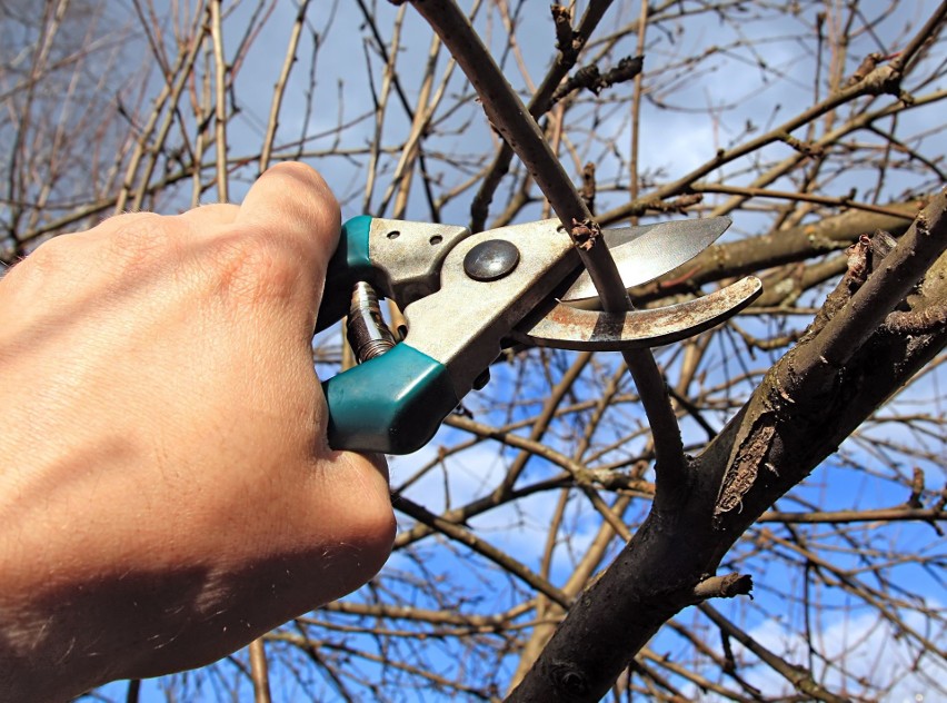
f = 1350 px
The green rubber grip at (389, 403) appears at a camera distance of 12.4in.
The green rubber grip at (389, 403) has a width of 0.9in.
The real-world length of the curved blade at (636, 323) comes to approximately 2.4in.
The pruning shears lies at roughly 13.5in from the camera.
